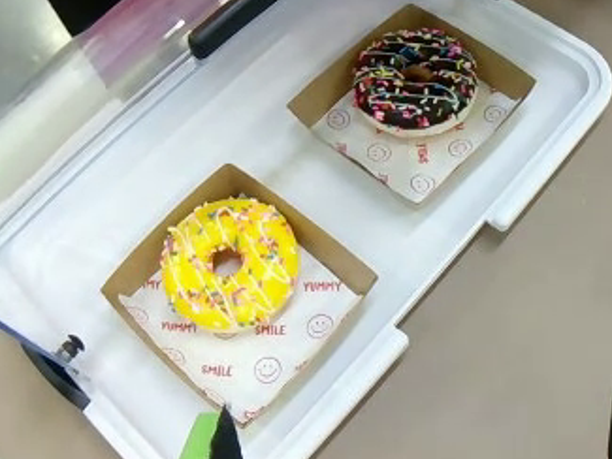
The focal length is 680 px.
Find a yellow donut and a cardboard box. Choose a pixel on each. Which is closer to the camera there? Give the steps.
Yellow donut: pixel (238, 226), depth: about 44.5 cm
Cardboard box: pixel (324, 108), depth: about 51.5 cm
Compare the depths: 44.5 < 51.5
Closer to the camera: yellow donut
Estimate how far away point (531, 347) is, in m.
0.445
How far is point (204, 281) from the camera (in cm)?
42.8
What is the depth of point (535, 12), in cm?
58.4
